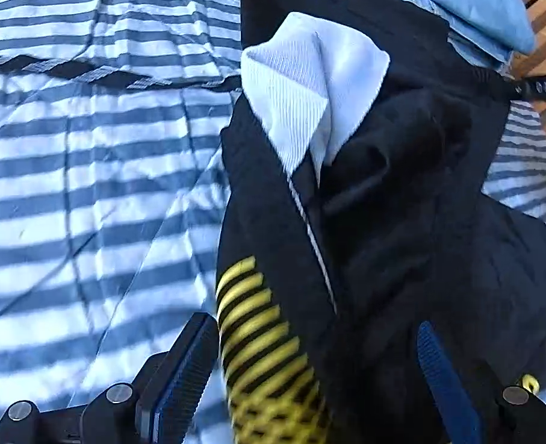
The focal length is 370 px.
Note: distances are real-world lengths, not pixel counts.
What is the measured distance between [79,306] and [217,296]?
0.189ft

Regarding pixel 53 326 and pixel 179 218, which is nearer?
pixel 53 326

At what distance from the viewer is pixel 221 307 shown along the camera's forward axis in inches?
5.54

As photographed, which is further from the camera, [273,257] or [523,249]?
[523,249]

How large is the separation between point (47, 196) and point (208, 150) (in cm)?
8.6

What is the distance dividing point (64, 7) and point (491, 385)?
0.924 ft

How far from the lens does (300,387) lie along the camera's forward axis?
0.122m

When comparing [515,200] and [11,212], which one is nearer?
[11,212]

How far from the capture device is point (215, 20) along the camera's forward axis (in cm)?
23.6

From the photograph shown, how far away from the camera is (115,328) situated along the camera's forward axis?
0.135 m

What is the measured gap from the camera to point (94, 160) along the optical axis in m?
0.159

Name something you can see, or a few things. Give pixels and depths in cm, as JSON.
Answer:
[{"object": "striped bed", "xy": [16, 147], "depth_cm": 14.2}]

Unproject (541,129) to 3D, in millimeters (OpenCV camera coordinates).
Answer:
(463, -163, 508)

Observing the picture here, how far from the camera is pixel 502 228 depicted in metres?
0.275

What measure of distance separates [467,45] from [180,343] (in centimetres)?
46.6

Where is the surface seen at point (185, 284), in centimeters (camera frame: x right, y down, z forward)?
(-3.8, 2.7, 15.7)

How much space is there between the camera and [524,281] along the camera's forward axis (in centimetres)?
26.1

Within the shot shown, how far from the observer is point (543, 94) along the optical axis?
0.181 meters
